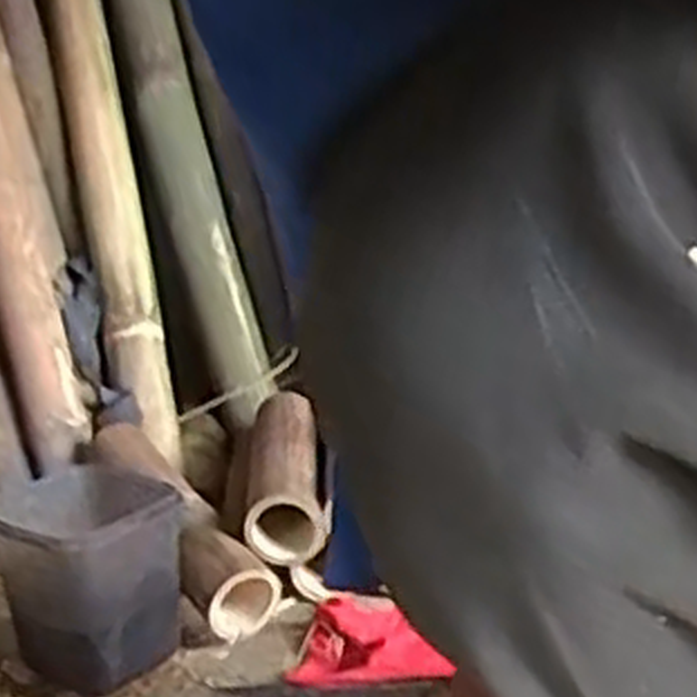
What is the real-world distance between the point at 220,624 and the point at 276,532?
0.078 meters

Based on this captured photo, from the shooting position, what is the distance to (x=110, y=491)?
90.0 cm

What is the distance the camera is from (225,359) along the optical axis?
1198 millimetres

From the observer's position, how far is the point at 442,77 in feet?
0.691

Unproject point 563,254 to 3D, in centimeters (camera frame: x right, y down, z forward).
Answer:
(3.0, -1.3, 17.9)

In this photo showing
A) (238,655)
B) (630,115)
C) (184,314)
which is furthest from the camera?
(184,314)

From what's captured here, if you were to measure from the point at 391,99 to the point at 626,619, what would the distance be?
98 millimetres

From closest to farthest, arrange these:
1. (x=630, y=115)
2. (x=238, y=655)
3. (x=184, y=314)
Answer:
(x=630, y=115), (x=238, y=655), (x=184, y=314)

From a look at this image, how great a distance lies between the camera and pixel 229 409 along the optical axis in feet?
3.911

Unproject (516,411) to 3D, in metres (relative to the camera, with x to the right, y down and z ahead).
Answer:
(0.024, 0.009, 0.181)

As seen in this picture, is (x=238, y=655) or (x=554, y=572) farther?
(x=238, y=655)

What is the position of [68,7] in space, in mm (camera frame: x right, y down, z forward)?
(-265, -320, 1238)

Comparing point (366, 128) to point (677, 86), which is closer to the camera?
point (677, 86)

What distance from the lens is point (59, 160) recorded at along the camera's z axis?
3.945 ft

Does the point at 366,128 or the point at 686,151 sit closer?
the point at 686,151

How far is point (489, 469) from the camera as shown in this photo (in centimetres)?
18.4

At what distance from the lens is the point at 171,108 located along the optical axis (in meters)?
1.255

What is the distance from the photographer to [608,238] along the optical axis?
0.575ft

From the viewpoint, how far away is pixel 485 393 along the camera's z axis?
0.602 ft

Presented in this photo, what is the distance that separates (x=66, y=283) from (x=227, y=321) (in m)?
0.156

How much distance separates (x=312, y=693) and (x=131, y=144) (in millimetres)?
631

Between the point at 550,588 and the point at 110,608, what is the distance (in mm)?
655

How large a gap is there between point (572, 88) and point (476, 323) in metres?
0.035
